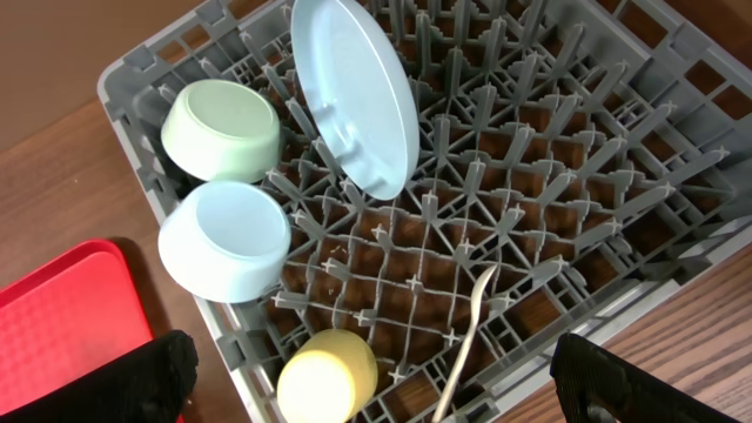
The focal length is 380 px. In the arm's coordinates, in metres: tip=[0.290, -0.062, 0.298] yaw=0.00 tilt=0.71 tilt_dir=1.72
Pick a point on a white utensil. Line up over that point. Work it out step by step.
White utensil: at (476, 299)
Where the gripper would land: (409, 327)
Gap right in the picture ~ 0.061 m
Gap up in the picture ~ 0.026 m
Picture right, in the arm's axes = (cos(yaw), sin(yaw)) = (cos(0.00), sin(0.00)) = (1.000, 0.000)
Picture up, in the arm's axes = (-sin(yaw), cos(yaw)) = (0.000, 1.000)
Move = gap right * picture right + gap up * picture up = 0.061 * (1.000, 0.000) + 0.026 * (0.000, 1.000) = (0.061, 0.026) m
Goal = tip + move = (0.290, -0.062) + (0.061, 0.026) = (0.351, -0.036) m
Distance to move = sqrt(0.061**2 + 0.026**2) = 0.066 m
Lined up before moving (within 0.02 m)? 0.066 >= 0.02, so no
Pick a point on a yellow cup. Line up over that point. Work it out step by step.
Yellow cup: at (330, 374)
Where the gripper would land: (409, 327)
Gap right in the picture ~ -0.053 m
Gap up in the picture ~ -0.031 m
Picture right, in the arm's axes = (cos(yaw), sin(yaw)) = (cos(0.00), sin(0.00)) = (1.000, 0.000)
Picture up, in the arm's axes = (-sin(yaw), cos(yaw)) = (0.000, 1.000)
Move = gap right * picture right + gap up * picture up = -0.053 * (1.000, 0.000) + (-0.031) * (0.000, 1.000) = (-0.053, -0.031) m
Goal = tip + move = (0.290, -0.062) + (-0.053, -0.031) = (0.237, -0.093) m
Distance to move = sqrt((-0.053)**2 + (-0.031)**2) = 0.061 m
Lined up before moving (within 0.02 m)? 0.061 >= 0.02, so no
